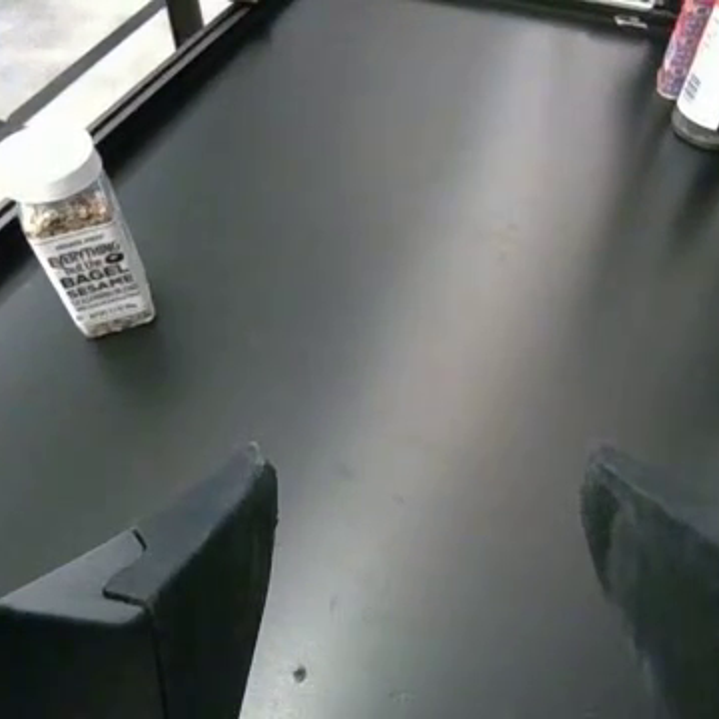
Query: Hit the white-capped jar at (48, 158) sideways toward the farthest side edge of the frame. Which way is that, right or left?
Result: right
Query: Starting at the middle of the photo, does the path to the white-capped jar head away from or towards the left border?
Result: towards
